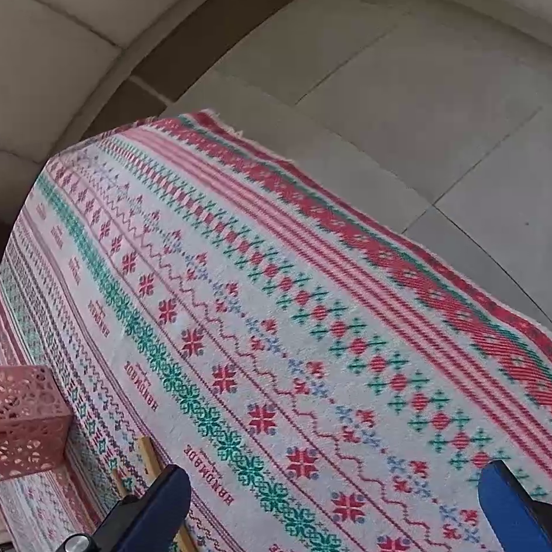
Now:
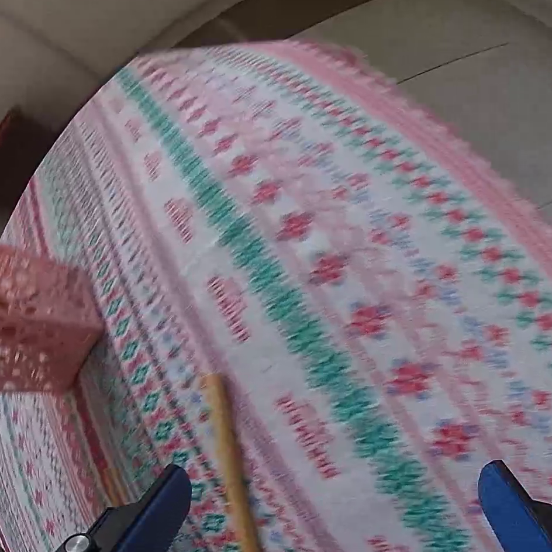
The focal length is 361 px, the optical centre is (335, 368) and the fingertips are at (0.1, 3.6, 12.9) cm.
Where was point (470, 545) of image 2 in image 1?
[344, 547]
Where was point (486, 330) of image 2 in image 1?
[308, 366]
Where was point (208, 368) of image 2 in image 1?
[139, 434]
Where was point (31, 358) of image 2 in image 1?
[25, 448]
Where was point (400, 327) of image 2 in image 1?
[244, 380]
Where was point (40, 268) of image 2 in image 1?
[14, 376]
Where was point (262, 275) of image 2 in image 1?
[155, 356]
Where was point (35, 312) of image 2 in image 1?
[17, 416]
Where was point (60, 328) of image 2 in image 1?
[39, 422]
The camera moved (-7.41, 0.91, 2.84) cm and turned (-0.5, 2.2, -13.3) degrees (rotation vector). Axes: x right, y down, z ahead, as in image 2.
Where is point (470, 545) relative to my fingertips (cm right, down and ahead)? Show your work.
Match in image 1: (344, 547)
Lens distortion: too large to triangulate
Depth ≈ 12.3 cm
Right of the camera ≈ 5.3 cm
Down from the camera ≈ 7.0 cm
Offset = (right, down, depth) - fingertips = (5.3, 7.0, 12.3) - (0.1, 3.6, 12.9) = (5.2, 3.4, -0.6) cm
Is that point where the fingertips would close? no
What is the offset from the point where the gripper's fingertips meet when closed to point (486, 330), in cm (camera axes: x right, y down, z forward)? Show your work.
Match in image 1: (308, 366)
Lens distortion: small
With the camera's turn undone = (308, 366) rotated by (0.5, -2.2, 13.3) degrees = (296, 355)
Disparity in x = 296 - 486 = -190 px
Pixels from centre = 296 - 335 = -39 px
Depth = (focal length × move right - pixels from centre × move ahead) / disparity = (361 × (-7.41) - (-39) × 2.84) / (-190) = (-2675.01 - (-110.76)) / (-190) = -2564.25 / (-190) = 13.5 cm
Right of the camera ≈ 6.1 cm
Down from the camera ≈ -1.5 cm
Offset = (right, down, depth) - fingertips = (6.1, -1.5, 13.5) - (0.1, 3.6, 12.9) = (6.0, -5.1, 0.6) cm
Is that point where the fingertips would close? no
